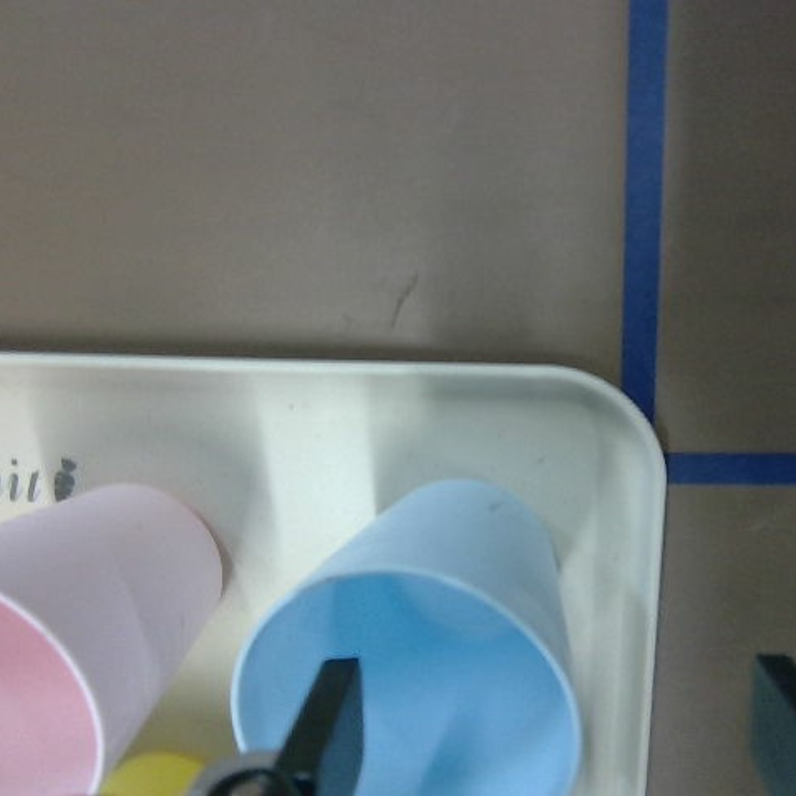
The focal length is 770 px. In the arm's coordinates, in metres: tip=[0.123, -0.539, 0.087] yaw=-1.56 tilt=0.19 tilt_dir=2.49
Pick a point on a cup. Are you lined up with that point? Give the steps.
Cup: pixel (93, 589)
Where the gripper would land: (562, 648)
Error right in the image ≈ -0.115 m
Error up in the image ≈ 0.005 m
Image right, in the arm's axes = (cos(yaw), sin(yaw)) = (cos(-1.56), sin(-1.56)) = (0.011, -1.000)
Image up, in the arm's axes = (-sin(yaw), cos(yaw)) = (1.000, 0.011)
Move = error right × image right + error up × image up = -0.115 × (0.011, -1.000) + 0.005 × (1.000, 0.011) = (0.004, 0.115) m
Goal = tip + move = (0.123, -0.539) + (0.004, 0.115) = (0.127, -0.424) m
Length of the move = √(0.004² + 0.115²) = 0.115 m
Lined up (within 0.02 m)? 0.115 ≥ 0.02, so no
